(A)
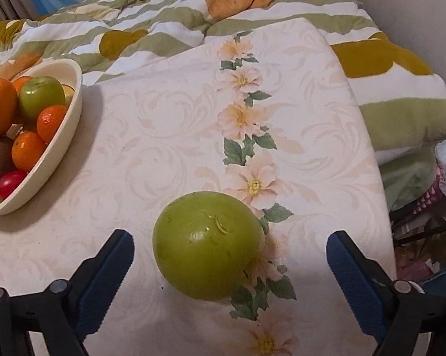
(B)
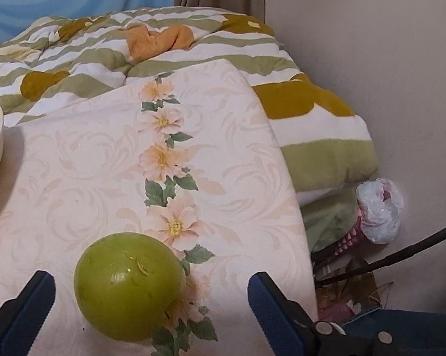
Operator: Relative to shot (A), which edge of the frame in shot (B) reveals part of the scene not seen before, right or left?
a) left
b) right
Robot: b
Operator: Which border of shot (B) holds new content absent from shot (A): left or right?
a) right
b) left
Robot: a
